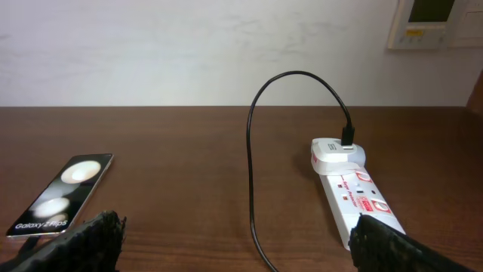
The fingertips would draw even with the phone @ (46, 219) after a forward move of 165 millimetres.
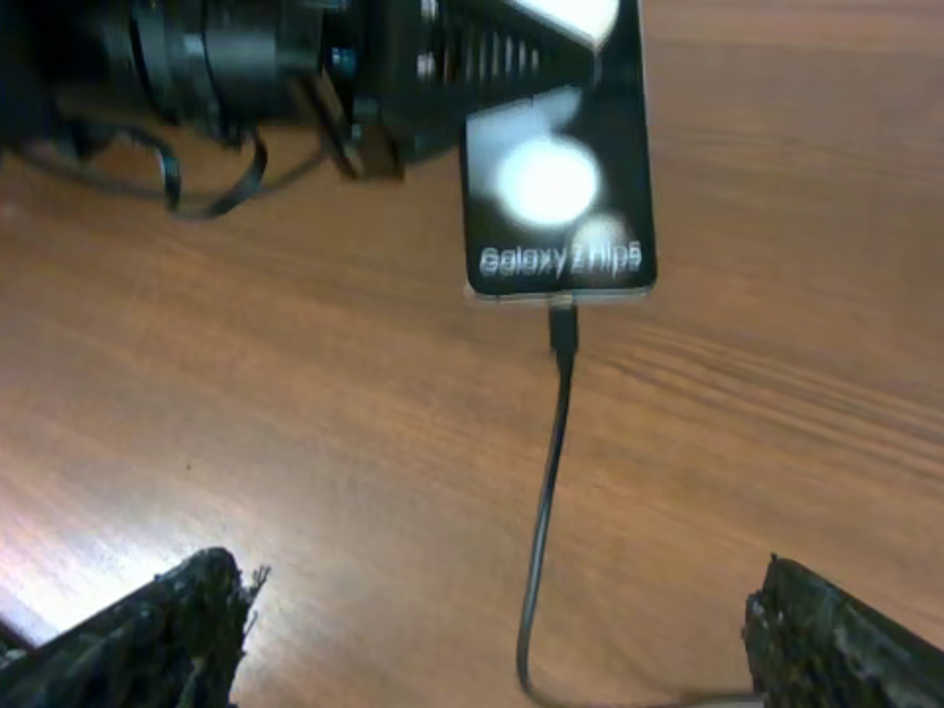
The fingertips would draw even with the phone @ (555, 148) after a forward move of 186 millimetres.
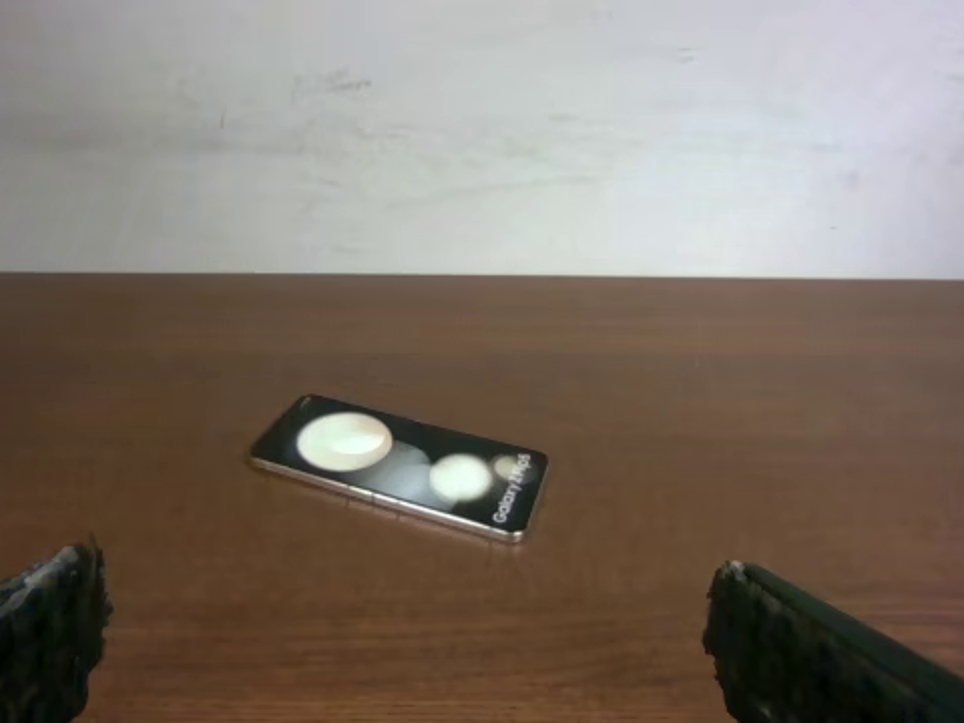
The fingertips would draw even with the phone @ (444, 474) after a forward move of 234 millimetres.
